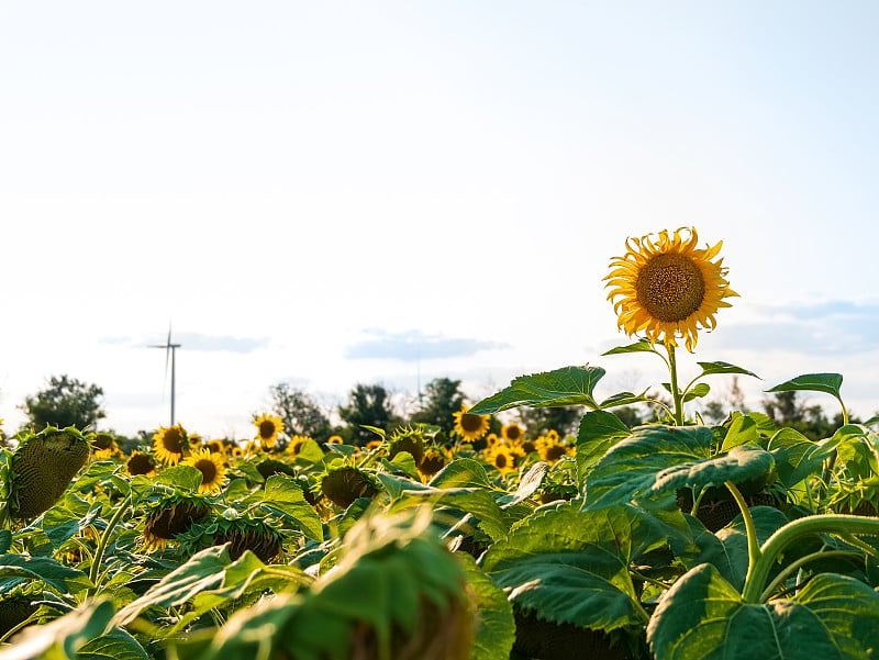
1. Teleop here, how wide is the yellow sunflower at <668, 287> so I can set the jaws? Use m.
0.213 m or so.
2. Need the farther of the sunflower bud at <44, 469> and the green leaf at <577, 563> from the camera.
That's the sunflower bud.
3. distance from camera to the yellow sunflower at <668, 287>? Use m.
2.456 m.
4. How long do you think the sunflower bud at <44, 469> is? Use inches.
7.8 in or so.
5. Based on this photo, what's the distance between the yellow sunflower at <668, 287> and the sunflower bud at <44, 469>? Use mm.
Somewhere around 1193 mm.
